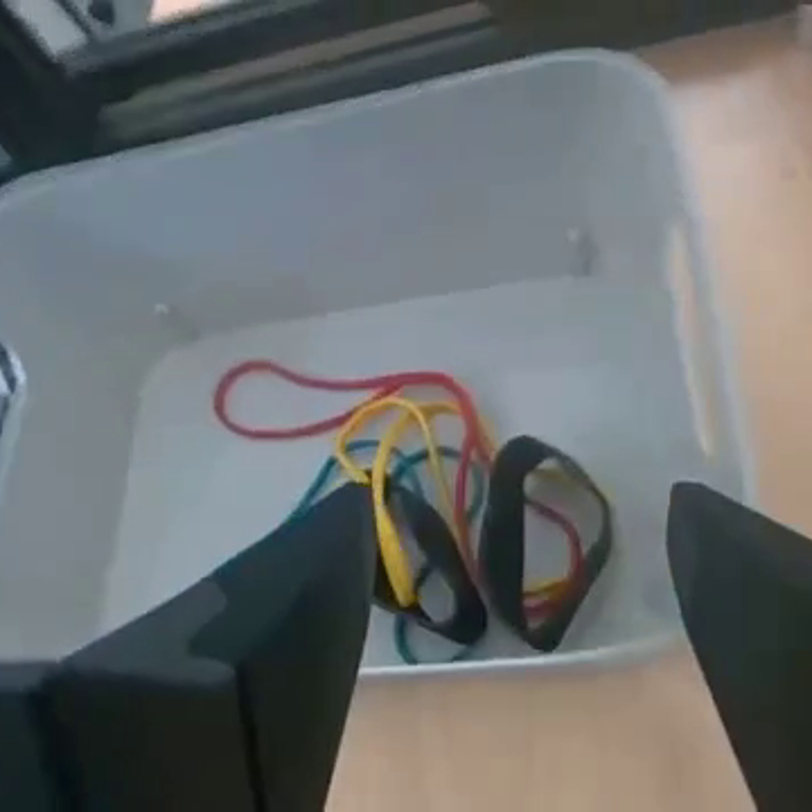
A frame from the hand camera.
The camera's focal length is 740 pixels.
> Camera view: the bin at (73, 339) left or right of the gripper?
left
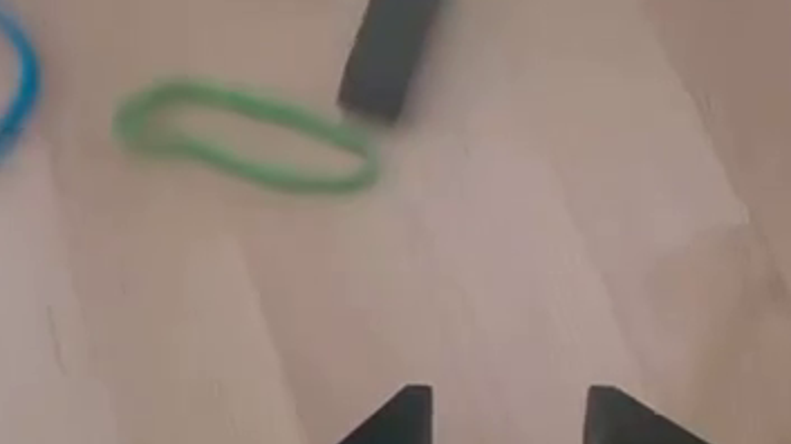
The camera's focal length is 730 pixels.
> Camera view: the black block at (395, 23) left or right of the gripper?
left
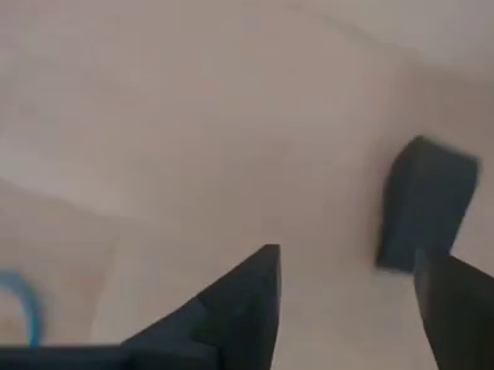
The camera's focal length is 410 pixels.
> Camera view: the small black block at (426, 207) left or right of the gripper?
right
